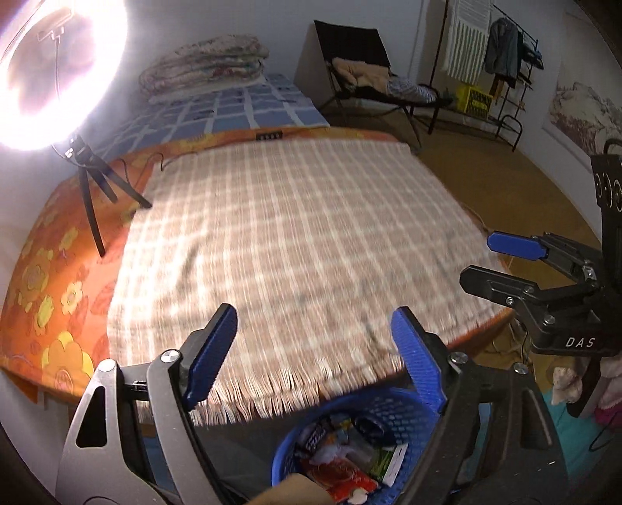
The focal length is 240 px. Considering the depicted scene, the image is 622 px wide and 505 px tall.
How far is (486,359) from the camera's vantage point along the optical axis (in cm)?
52.5

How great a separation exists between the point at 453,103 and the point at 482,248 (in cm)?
195.6

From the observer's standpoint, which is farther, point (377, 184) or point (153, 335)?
point (377, 184)

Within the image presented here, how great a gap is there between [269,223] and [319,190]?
12.3 centimetres

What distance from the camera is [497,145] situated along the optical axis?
6.057 ft

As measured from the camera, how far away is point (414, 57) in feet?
4.977

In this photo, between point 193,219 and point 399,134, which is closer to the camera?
point 193,219

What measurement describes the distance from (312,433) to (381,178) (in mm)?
550

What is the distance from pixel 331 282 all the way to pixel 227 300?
5.23 inches

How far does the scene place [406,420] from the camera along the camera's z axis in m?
0.307

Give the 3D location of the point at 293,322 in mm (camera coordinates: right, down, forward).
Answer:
(-22, 89, 271)

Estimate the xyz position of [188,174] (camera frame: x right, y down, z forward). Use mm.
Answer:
(-261, -151, 441)

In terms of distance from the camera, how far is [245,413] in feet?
0.649

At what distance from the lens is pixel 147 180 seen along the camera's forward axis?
43.0 cm

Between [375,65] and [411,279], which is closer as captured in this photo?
[411,279]

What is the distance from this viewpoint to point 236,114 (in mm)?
770

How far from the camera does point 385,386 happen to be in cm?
26.5

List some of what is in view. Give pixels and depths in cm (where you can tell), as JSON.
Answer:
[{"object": "clothes rack", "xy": [501, 70]}, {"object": "blue perforated basket", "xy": [392, 404], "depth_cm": 30.6}, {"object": "orange flowered sheet", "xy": [58, 280]}, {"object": "black chair", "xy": [353, 45], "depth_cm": 125.2}, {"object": "beige plaid blanket", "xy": [295, 241], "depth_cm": 34.8}]
